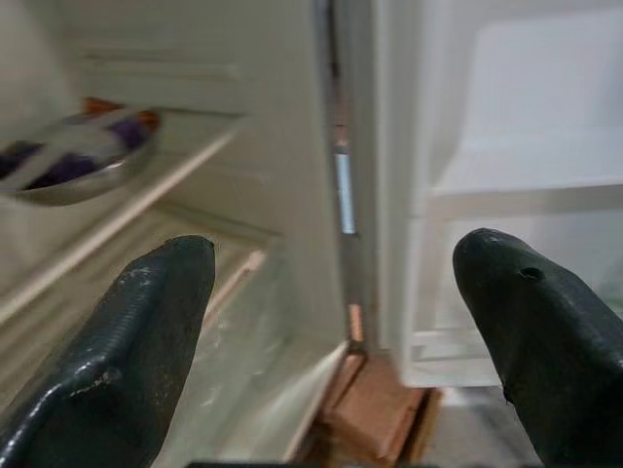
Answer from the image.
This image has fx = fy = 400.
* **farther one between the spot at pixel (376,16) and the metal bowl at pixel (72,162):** metal bowl at pixel (72,162)
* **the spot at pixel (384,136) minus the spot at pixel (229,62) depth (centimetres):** -7.1
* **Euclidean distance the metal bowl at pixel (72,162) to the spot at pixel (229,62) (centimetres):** 17.4
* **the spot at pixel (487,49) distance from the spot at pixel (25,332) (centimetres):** 56.0
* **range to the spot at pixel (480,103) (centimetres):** 37.2
